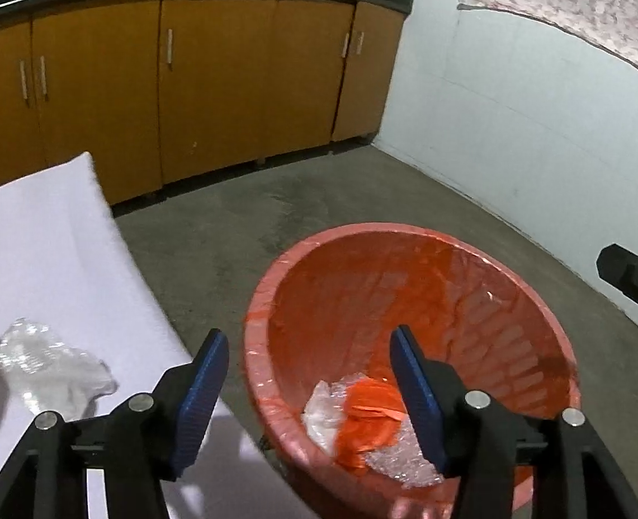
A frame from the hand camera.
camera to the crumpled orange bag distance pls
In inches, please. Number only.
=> 12.3
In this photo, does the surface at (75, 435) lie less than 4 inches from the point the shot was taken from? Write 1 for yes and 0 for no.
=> 1
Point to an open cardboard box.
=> Not in view.
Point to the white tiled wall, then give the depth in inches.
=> (563, 152), 41.0 inches
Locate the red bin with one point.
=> (524, 291)
